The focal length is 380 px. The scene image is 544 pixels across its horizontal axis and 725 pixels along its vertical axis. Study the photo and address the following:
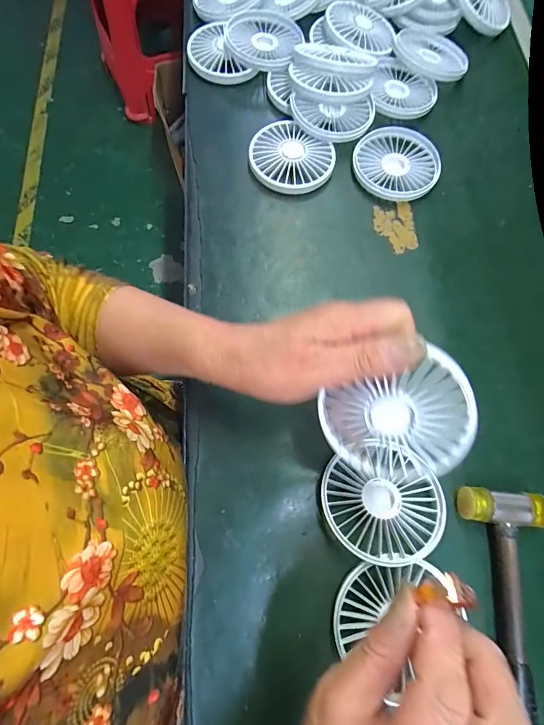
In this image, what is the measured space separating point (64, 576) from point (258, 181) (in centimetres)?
35.9

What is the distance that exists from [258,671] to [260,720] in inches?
1.02

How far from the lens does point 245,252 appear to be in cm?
35.7

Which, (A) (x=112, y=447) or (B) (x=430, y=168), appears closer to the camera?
(A) (x=112, y=447)

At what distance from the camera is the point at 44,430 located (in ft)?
0.559

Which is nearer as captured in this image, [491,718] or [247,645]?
[491,718]

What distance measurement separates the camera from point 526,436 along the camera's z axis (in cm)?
31.4

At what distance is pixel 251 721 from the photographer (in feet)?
0.812

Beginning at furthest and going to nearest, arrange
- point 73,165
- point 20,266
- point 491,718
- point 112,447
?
point 73,165 > point 20,266 > point 112,447 > point 491,718

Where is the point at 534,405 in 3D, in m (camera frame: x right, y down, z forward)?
(0.225, 0.037, 0.322)

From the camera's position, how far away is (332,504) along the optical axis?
28.0 cm

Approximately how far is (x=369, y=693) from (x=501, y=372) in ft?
0.891

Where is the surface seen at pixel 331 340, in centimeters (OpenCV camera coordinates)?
(3.3, -1.2, 20.8)

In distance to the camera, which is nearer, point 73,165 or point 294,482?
point 294,482

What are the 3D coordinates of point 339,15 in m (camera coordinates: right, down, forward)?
(0.083, -0.425, 0.460)

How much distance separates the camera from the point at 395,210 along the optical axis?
383mm

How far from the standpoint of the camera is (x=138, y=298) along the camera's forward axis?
27.6 centimetres

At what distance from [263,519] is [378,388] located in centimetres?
14.4

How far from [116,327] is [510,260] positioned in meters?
0.369

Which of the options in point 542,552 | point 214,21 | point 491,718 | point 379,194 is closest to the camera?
point 491,718

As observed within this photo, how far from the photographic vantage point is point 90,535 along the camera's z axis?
17.7 centimetres

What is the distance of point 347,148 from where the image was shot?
1.306ft

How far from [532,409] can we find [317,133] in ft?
1.108
